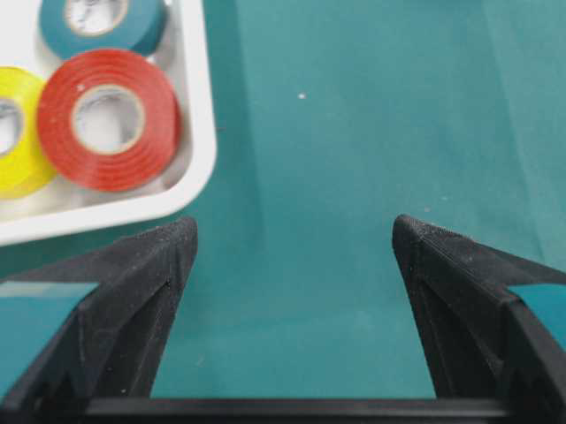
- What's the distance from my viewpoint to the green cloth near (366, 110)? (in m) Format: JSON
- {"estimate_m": 0.302}
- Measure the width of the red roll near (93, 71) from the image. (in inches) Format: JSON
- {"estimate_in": 2.9}
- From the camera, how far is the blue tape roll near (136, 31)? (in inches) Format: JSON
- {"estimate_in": 12.3}
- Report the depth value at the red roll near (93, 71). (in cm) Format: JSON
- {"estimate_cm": 29.4}
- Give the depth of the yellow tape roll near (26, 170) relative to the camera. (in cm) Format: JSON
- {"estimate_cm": 30.7}
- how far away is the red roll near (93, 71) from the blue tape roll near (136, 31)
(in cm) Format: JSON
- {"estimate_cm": 3.8}
